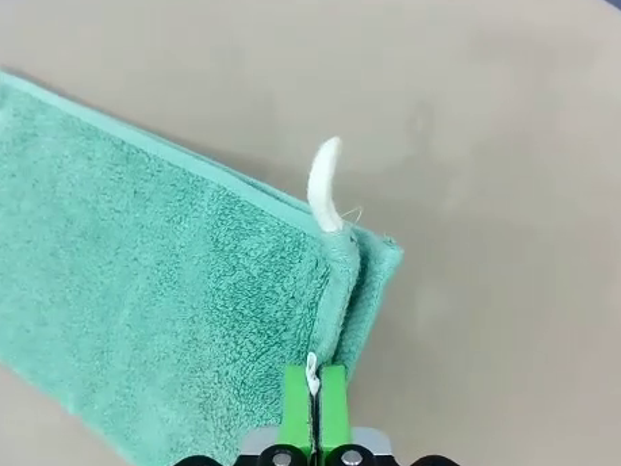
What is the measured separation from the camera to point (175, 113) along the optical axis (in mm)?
271

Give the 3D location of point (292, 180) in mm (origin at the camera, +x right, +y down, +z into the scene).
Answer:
(-10, -28, 267)

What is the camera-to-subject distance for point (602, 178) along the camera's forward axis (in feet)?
0.846

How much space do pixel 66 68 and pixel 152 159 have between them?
91mm

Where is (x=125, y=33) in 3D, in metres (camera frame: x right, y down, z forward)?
(-0.115, -0.125, 0.273)

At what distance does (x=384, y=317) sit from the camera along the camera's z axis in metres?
0.265

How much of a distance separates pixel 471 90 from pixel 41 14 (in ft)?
0.933

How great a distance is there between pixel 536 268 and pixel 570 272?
0.075 feet

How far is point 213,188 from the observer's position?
0.265 m

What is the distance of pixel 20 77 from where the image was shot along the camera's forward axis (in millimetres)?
278

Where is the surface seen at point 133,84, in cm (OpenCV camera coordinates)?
(-10.6, -8.9, 27.3)

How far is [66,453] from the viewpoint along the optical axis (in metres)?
0.276

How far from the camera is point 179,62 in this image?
271 millimetres

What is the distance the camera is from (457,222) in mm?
263

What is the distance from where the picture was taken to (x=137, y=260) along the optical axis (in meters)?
0.271

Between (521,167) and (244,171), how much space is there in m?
0.157

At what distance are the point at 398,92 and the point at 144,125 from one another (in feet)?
0.483

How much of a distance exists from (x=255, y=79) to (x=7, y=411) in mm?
275
